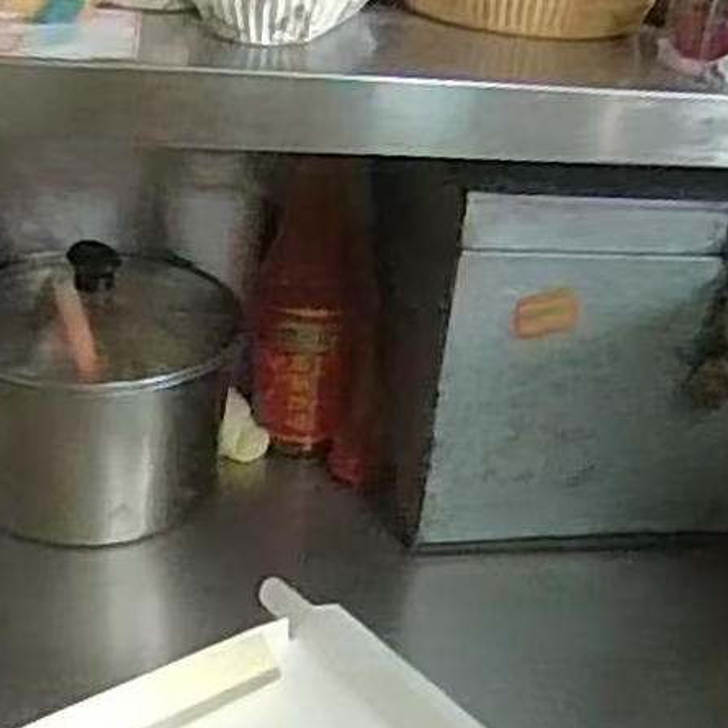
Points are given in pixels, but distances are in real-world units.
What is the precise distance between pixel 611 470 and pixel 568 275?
0.141 meters

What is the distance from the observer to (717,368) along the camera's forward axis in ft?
2.242

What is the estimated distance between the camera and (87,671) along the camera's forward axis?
76.7 centimetres

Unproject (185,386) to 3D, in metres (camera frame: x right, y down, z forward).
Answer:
(-0.113, 0.015, 0.698)

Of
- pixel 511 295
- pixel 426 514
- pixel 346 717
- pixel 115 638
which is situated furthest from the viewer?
pixel 115 638

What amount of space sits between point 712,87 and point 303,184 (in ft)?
0.951

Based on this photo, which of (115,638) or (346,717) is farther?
(115,638)

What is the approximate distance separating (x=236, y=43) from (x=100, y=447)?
300mm

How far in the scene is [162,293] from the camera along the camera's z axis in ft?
2.510

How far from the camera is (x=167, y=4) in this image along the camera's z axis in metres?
0.590

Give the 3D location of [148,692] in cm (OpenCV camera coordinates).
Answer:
(-11.1, 16.9, 56.4)

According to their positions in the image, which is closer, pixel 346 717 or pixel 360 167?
pixel 346 717

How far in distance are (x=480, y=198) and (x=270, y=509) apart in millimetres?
320

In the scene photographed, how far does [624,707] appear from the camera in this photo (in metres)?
0.807

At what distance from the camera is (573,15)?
618 mm

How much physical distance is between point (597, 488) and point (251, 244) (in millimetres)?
289

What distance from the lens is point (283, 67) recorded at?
0.548 metres

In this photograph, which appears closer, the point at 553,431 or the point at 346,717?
the point at 346,717

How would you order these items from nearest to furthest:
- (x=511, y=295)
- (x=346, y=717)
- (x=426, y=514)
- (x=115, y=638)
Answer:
(x=346, y=717) → (x=511, y=295) → (x=426, y=514) → (x=115, y=638)

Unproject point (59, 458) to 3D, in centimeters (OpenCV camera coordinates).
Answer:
(-20.1, 6.3, 72.3)

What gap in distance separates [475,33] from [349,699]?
0.377 metres

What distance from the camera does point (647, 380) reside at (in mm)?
684

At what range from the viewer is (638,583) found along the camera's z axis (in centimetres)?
81.4
